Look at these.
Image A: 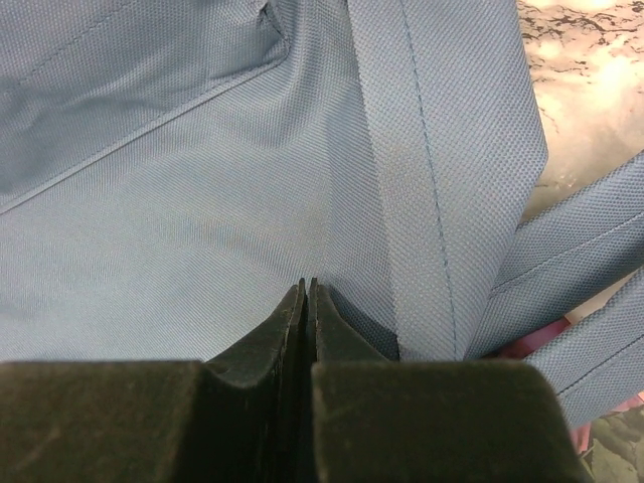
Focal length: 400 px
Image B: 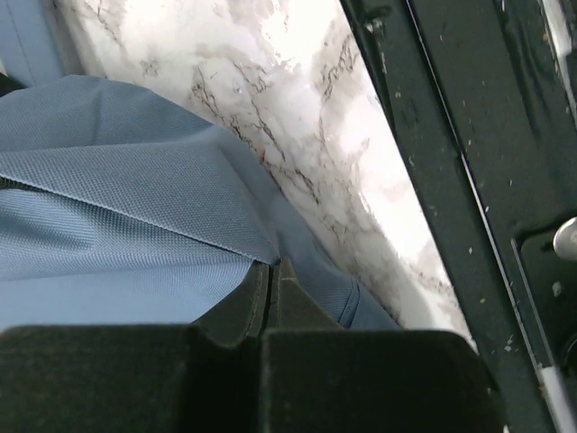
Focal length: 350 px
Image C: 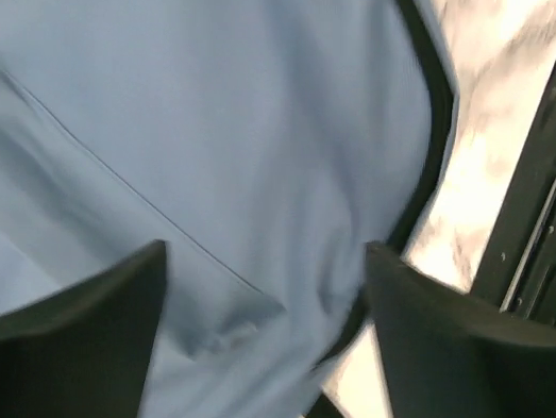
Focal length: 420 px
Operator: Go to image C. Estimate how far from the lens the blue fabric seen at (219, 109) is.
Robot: 20.7 cm.
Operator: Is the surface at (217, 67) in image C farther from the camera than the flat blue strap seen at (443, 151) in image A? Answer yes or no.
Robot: Yes.
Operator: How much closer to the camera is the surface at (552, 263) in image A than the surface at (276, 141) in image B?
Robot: 13.1 cm.
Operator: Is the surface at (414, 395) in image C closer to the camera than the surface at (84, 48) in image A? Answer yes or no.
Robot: Yes.
